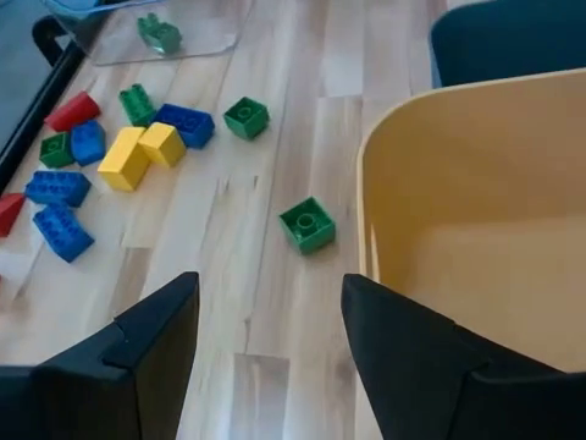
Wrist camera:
[request] Is the yellow tray located at (491, 232) beyond where the jaws end up after a 6cm advance along their pointing direction? Answer yes or no.
[reply] yes
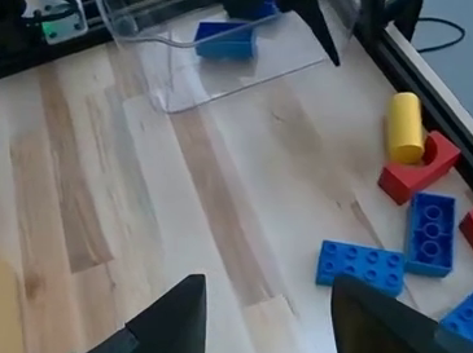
[request] Is the studded blue blocks located at (432, 233) beyond where the jaws end up after a 50cm advance along their pointing direction? Answer yes or no.
[reply] no
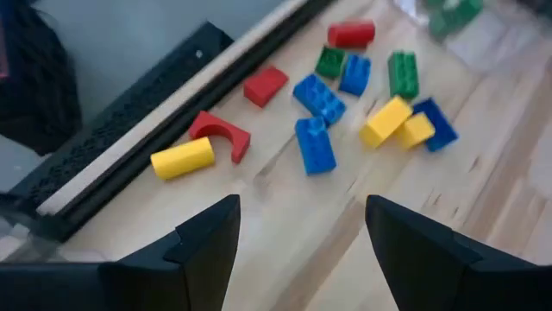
[request] Is the blocks located at (321, 98) beyond where the jaws end up after a 50cm advance along their pointing direction? Answer yes or no.
[reply] no
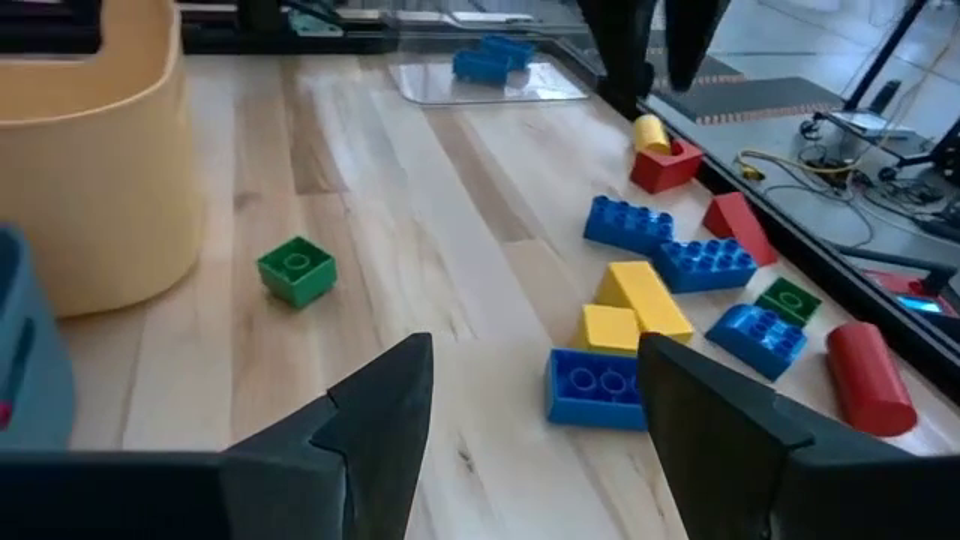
[request] Is the single green block located at (294, 270) beyond where the jaws end up after a 36cm advance along their pointing direction? Answer yes or no.
[reply] no
